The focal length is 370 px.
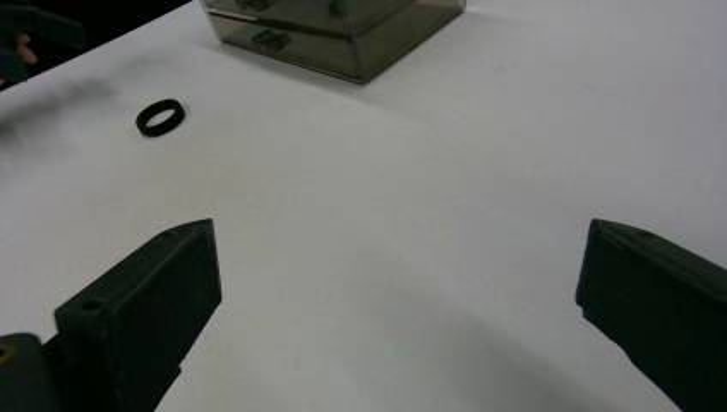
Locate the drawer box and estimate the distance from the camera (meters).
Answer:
(343, 28), 0.253 meters

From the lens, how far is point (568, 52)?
9.91 inches

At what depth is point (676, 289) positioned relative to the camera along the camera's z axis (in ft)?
0.209

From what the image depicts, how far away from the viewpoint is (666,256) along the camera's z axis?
2.66 inches

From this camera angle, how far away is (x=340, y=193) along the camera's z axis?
0.207m

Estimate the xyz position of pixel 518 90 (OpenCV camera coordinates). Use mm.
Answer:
(98, -73, 235)

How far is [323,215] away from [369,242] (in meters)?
0.033

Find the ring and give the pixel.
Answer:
(160, 117)

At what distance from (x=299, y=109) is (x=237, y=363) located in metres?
0.185

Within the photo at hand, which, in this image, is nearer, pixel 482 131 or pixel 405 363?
pixel 405 363

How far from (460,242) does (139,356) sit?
133mm

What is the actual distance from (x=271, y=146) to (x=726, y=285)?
0.233 meters

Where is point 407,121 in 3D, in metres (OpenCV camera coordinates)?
(0.028, -0.054, 0.238)

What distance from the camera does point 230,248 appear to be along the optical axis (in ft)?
0.647

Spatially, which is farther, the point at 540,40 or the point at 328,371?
the point at 540,40

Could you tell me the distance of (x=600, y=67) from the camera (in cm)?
23.2

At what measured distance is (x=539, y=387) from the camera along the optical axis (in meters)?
0.123

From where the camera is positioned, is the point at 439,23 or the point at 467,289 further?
the point at 439,23

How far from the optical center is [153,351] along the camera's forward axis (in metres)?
0.066
